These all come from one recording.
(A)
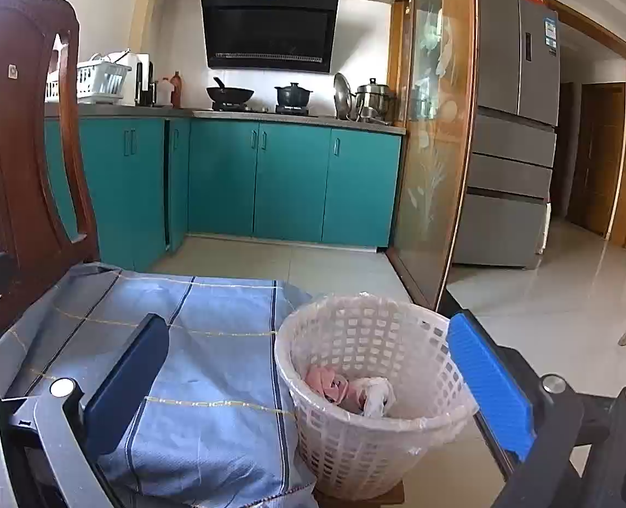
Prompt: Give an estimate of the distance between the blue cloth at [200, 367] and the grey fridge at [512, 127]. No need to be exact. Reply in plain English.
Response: ~2.0 m

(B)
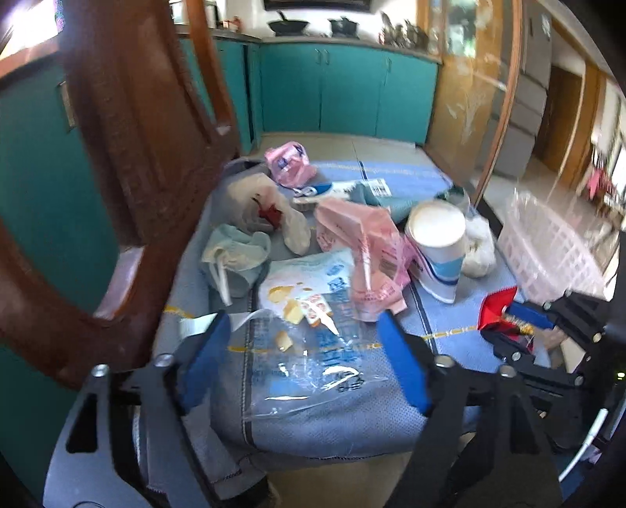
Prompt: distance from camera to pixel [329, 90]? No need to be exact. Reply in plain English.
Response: Around 1.4 m.

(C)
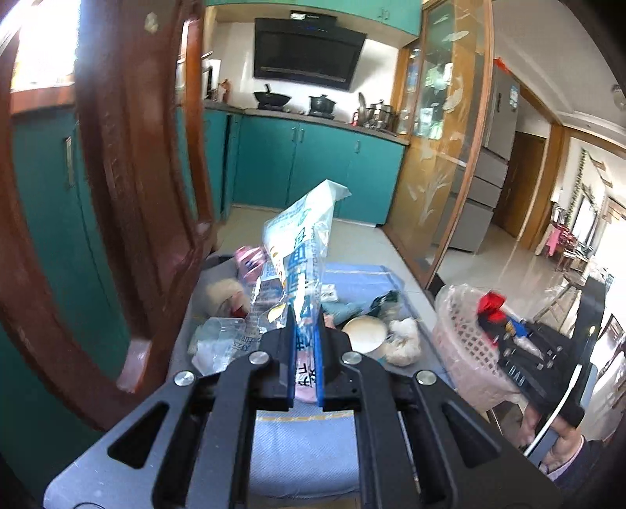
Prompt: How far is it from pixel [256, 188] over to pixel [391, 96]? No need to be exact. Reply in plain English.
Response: About 1.6 m, straight-line.

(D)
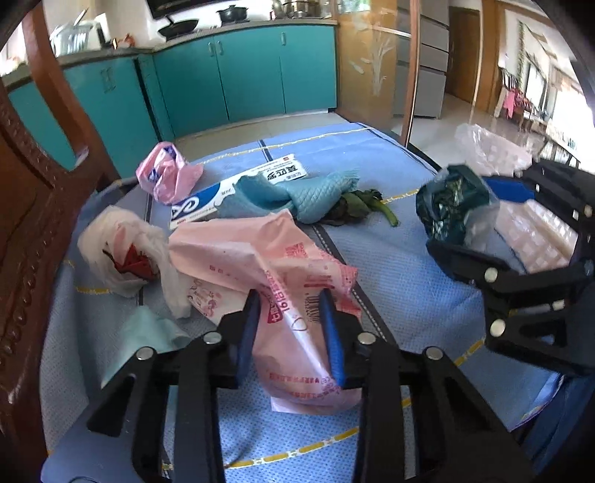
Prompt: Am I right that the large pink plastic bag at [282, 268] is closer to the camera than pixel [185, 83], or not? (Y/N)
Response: Y

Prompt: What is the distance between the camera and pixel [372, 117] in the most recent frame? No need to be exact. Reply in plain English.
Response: About 1.2 m from the camera.

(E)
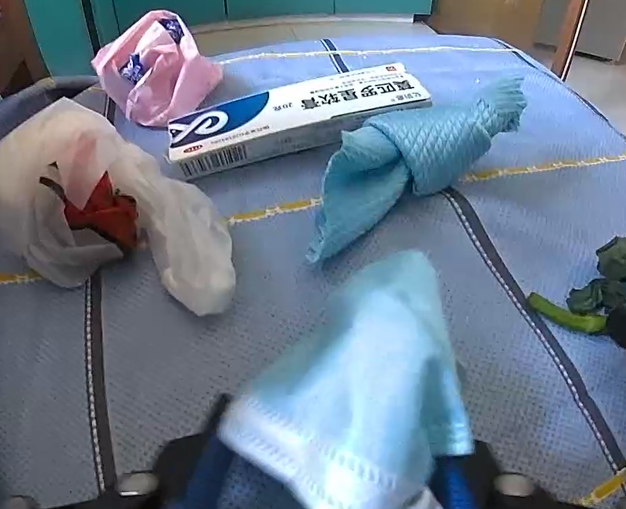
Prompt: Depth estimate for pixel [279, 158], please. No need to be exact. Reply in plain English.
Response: That's 0.2 m.

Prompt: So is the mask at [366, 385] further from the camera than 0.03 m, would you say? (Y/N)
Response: Y

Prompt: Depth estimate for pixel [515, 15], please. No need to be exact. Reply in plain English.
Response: Depth: 1.1 m.

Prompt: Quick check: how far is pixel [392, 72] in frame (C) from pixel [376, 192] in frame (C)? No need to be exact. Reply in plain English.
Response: It comes to 1.3 m.

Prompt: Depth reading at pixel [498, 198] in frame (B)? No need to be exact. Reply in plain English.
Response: 1.2 m from the camera.

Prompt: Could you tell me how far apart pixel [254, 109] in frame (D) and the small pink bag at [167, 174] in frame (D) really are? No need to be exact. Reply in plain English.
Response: Around 1.5 m, point to point.

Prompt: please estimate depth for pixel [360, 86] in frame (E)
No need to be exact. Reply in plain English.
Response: 0.2 m, roughly.

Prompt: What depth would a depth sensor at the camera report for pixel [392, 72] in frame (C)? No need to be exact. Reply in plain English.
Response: 1.7 m from the camera.

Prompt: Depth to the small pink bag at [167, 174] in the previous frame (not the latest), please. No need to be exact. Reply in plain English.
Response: About 0.2 m from the camera.

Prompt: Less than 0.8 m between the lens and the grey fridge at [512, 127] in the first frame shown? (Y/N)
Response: N

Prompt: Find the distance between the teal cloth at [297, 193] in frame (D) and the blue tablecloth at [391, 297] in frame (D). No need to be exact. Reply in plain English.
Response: They're about 0.1 m apart.

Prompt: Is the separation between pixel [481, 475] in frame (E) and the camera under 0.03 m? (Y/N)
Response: N

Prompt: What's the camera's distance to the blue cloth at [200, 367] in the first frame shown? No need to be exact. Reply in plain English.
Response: I'd say 0.4 m.

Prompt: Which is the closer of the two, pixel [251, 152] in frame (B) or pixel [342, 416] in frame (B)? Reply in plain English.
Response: That would be pixel [342, 416] in frame (B).

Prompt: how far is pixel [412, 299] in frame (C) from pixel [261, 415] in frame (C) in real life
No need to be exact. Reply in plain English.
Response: It comes to 1.2 m.

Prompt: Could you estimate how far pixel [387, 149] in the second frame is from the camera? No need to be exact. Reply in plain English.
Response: Pixel [387, 149] in the second frame sits about 1.5 m away.

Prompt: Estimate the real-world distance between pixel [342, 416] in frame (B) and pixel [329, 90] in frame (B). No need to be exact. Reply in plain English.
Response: Somewhere around 1.8 m.

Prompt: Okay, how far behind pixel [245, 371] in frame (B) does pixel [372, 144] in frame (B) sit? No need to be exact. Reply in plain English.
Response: Looks like 1.4 m.

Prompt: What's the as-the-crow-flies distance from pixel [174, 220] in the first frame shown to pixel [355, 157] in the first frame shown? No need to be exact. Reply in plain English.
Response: Close to 1.1 m.

